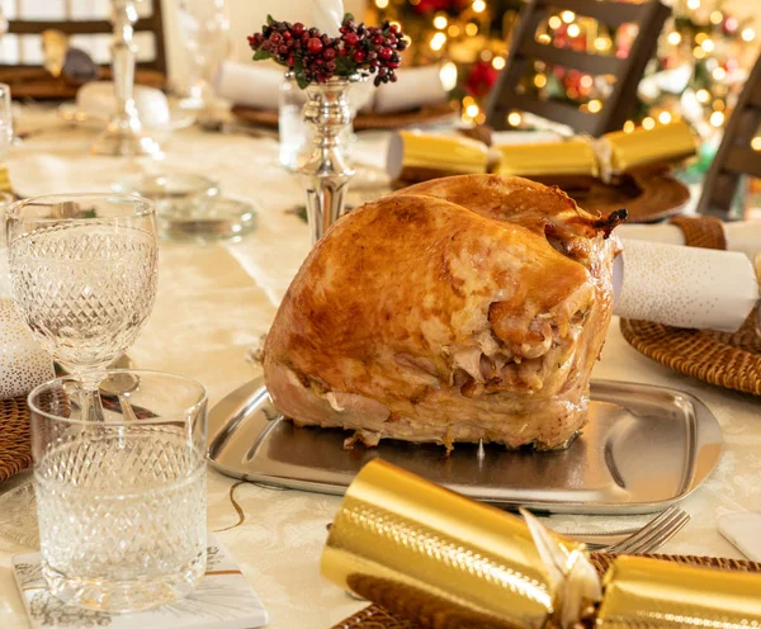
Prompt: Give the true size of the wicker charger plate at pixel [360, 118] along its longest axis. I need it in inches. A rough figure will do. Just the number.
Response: 11

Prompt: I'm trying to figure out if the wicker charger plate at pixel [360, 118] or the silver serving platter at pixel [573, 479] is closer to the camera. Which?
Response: silver serving platter

